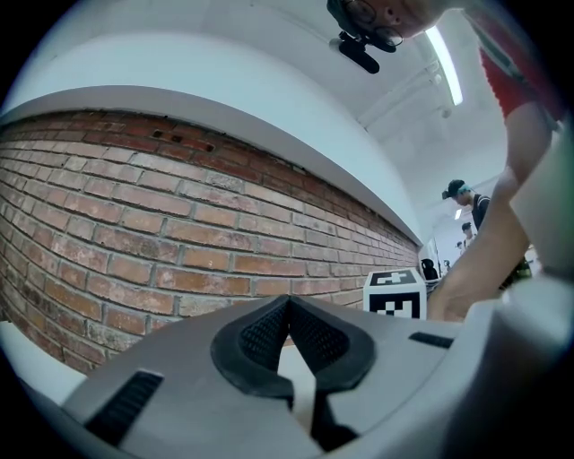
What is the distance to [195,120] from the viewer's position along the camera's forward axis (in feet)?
1.08

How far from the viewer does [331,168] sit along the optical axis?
54.6 centimetres

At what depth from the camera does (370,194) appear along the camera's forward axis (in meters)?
0.70

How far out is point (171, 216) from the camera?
0.28m

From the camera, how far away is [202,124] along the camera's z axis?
350 millimetres

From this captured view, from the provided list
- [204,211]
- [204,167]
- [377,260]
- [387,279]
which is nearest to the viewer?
[387,279]

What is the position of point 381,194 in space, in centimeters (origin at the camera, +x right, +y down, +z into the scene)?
(63.0, -23.8, 78.4)

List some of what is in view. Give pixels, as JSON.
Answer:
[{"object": "pan", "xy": [301, 382]}]

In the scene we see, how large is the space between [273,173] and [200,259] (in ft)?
1.29

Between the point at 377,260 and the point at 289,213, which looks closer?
the point at 289,213

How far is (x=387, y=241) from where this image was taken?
983 mm

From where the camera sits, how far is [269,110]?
396 millimetres

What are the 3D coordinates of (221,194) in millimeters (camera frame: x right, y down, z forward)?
(-195, -105, 370)

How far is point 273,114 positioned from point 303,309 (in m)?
0.57

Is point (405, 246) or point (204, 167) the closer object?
point (204, 167)

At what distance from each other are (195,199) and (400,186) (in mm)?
2331

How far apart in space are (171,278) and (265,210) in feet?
1.06

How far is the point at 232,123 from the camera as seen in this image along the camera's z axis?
1.178ft
